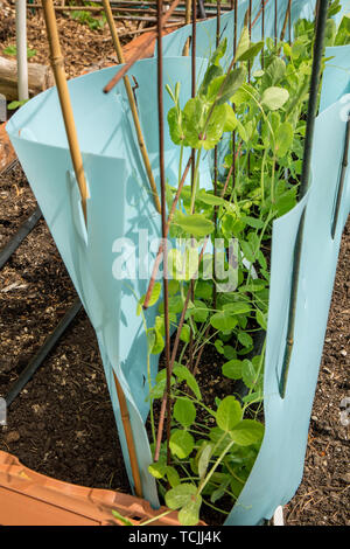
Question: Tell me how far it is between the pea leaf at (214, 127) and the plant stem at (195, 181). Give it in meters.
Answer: Around 0.115m, point to point.

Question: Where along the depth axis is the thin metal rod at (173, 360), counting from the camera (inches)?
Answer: Roughly 43.9in from the viewpoint.

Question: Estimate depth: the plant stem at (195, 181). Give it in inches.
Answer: 46.2in from the camera.

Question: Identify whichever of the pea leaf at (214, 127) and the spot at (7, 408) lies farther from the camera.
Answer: The spot at (7, 408), by depth.

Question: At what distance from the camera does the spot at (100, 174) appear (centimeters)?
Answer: 92.7cm from the camera.

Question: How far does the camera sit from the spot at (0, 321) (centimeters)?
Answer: It's 160.4cm away.

